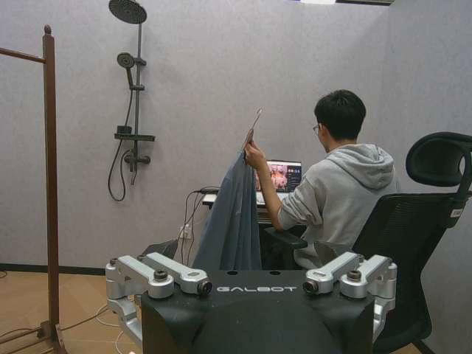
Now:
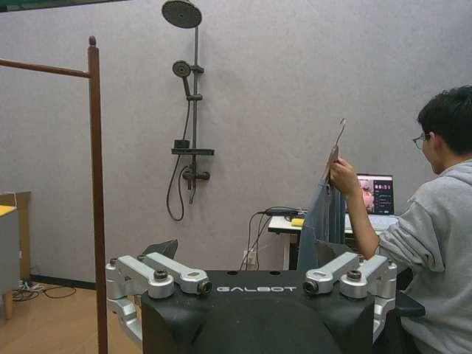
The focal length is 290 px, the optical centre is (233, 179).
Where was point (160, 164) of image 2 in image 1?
[102, 148]
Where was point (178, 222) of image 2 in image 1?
[119, 202]
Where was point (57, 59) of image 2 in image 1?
out of view
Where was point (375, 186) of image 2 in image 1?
[288, 170]
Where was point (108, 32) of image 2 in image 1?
[47, 14]
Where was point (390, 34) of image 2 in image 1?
[303, 49]
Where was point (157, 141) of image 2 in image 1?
[99, 126]
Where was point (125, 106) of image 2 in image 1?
[66, 90]
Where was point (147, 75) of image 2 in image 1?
[90, 62]
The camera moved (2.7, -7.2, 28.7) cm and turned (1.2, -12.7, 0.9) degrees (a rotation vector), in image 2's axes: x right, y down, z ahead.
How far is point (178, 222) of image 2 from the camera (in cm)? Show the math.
In image 1: (119, 202)
Lens distortion: small
Corrected for the turn = (119, 202) rotated by (-1.2, 12.7, -0.9) degrees = (189, 208)
Parallax in y = 208 - 222 = -14 px
Pixels from centre = 208 - 179 = 29 px
Depth = (focal length × move down - pixels from centre × move ahead) / parallax = (290 × (-7.2) - 29 × 28.7) / (-14) = (-2088 - 832.3) / (-14) = -2920.3 / (-14) = 208.6 cm
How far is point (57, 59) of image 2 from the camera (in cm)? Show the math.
In image 1: out of view, so can't triangulate
Depth by eye ≈ 221.5 cm
